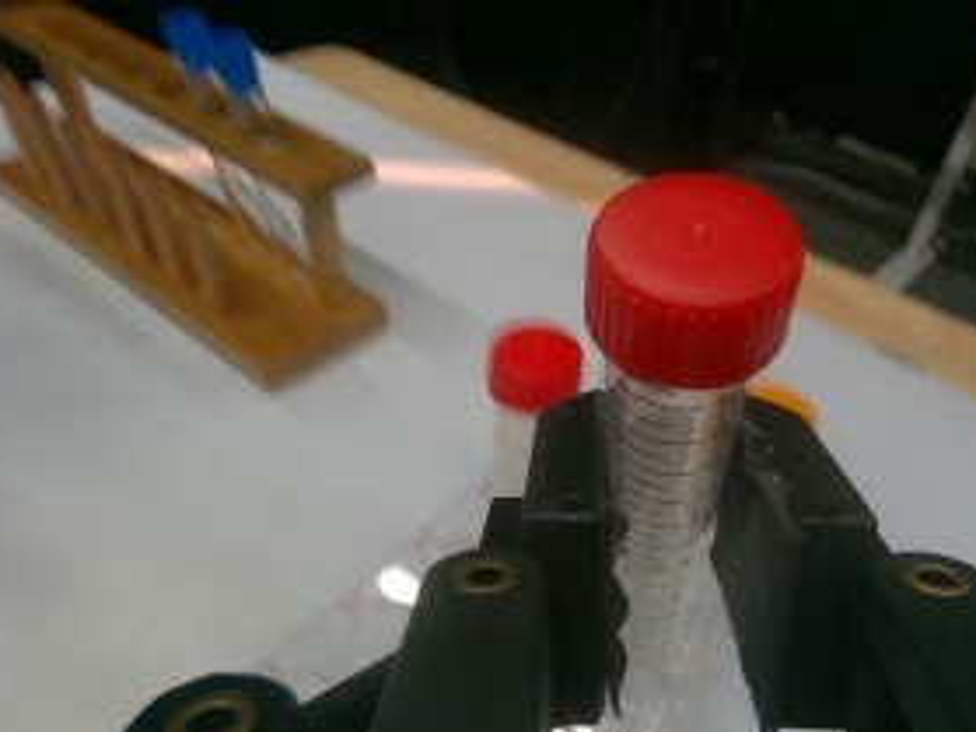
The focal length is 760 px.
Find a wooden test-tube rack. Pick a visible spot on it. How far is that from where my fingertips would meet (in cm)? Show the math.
Where the fingertips would meet: pixel (650, 464), depth ≈ 11.2 cm
Wooden test-tube rack: pixel (264, 299), depth ≈ 34.7 cm
Ahead = object depth - fingertip depth = 34.7 - 11.2 = 23.5 cm
Right of the fingertips ≈ -15.8 cm
Down from the fingertips ≈ -6.1 cm
Straight-line distance = sqrt(ahead^2 + right^2 + down^2) = sqrt(23.5^2 + (-15.8)^2 + (-6.1)^2) = 29.0 cm
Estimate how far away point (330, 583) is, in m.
0.26
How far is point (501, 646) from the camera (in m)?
0.06
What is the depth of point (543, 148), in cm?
56.9
